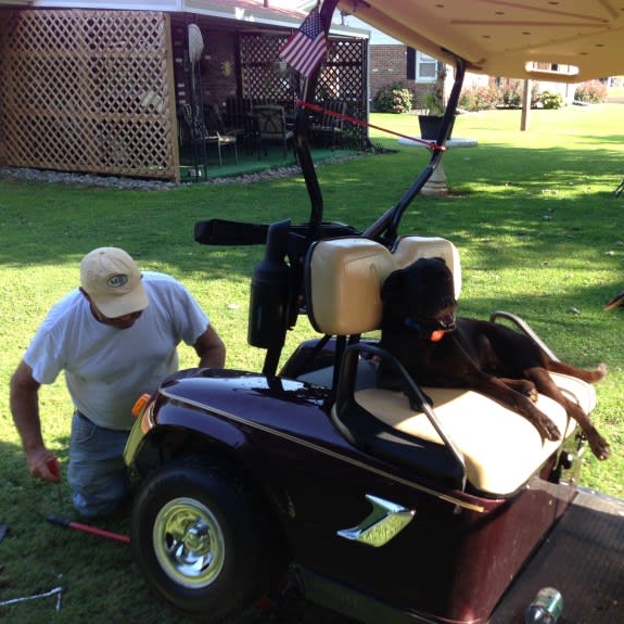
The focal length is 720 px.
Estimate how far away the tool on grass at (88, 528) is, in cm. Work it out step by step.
Edge pixels: (46, 518), (130, 540)
Real size ≈ 35.4 cm
Size in pixels = √((130 − 46)² + (540 − 518)²) = 87 px
Distance = focal length × real size ÷ size in pixels = 720 × 35.4 ÷ 87 = 293.0 cm
